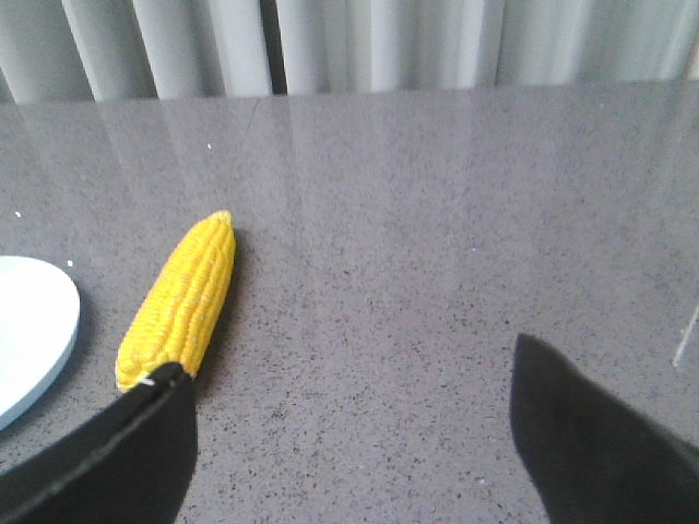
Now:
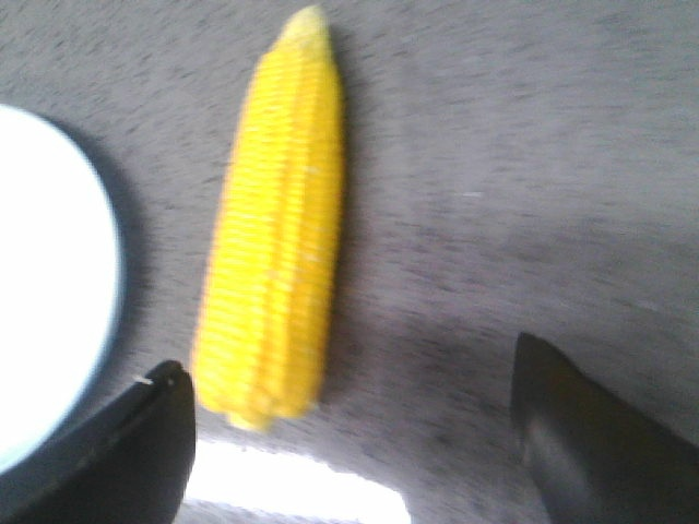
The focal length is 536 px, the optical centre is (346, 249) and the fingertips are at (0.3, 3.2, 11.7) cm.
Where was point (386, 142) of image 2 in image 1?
[261, 275]
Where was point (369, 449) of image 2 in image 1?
[226, 426]
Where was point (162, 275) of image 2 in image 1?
[100, 346]
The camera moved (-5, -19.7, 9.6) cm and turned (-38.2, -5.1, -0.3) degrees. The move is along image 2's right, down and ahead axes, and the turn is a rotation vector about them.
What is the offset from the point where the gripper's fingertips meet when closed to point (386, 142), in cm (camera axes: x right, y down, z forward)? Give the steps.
Same point in image 1: (261, 275)
Lens distortion: small
With the camera's turn undone = (261, 275) rotated by (38.2, 5.1, 0.3) degrees = (299, -131)
Disparity in y = -131 - 142 = -273 px
Pixels from centre = -131 - 249 = -380 px
Depth = (focal length * move down - pixels from centre * move ahead) / disparity = (536 * (-19.7) - (-380) * 9.6) / (-273) = (-10559.2 - (-3648)) / (-273) = -6911.2 / (-273) = 25.3 cm
Right of the camera = (x - centre x) * depth / focal length = (386 - 346) * 25.3 / 536 = 1.9 cm
Down from the camera = (y - centre y) * depth / focal length = (142 - 249) * 25.3 / 536 = -5.1 cm
From the fingertips = (right, down, depth) - fingertips = (1.9, -5.1, 25.3) - (0.3, 3.2, 11.7) = (1.6, -8.3, 13.6) cm
Between the fingers? no
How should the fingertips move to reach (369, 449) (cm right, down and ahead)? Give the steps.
Same point in image 1: (226, 426)
Lens distortion: small
With the camera's turn undone = (226, 426) rotated by (38.2, 5.1, 0.3) degrees = (276, 54)
Disparity in y = 54 - 449 = -395 px
Pixels from centre = 54 - 249 = -195 px
Depth = (focal length * move down - pixels from centre * move ahead) / disparity = (536 * (-19.7) - (-195) * 9.6) / (-395) = (-10559.2 - (-1872)) / (-395) = -8687.2 / (-395) = 22.0 cm
Right of the camera = (x - centre x) * depth / focal length = (369 - 346) * 22.0 / 536 = 0.9 cm
Down from the camera = (y - centre y) * depth / focal length = (449 - 249) * 22.0 / 536 = 8.2 cm
From the fingertips = (right, down, depth) - fingertips = (0.9, 8.2, 22.0) - (0.3, 3.2, 11.7) = (0.6, 5.0, 10.3) cm
Between the fingers? no
